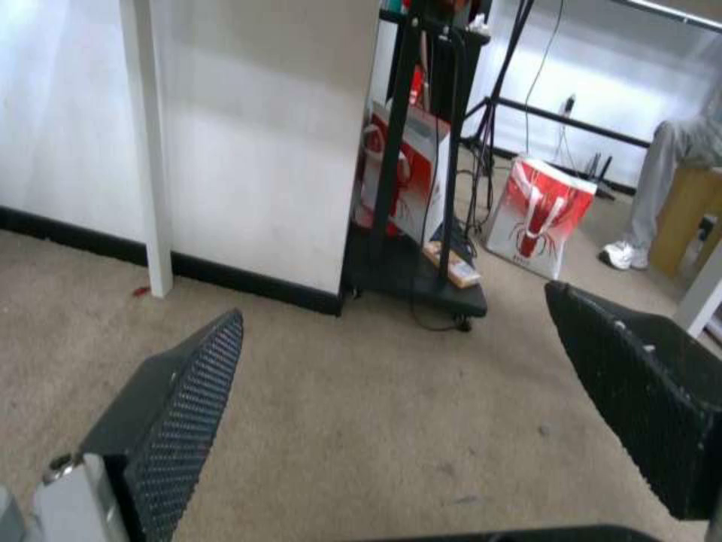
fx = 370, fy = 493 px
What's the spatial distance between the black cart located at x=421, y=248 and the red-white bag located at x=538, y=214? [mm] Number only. 518
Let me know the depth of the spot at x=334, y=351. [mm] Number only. 859
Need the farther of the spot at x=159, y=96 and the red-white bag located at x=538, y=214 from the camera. red-white bag located at x=538, y=214
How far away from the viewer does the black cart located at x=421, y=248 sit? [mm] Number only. 1132
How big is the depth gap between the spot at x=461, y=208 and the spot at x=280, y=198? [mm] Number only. 958
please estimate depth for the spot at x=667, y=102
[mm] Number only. 2574
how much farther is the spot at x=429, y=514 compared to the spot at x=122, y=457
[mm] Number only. 564
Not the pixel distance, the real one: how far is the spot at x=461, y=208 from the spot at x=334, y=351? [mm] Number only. 1164
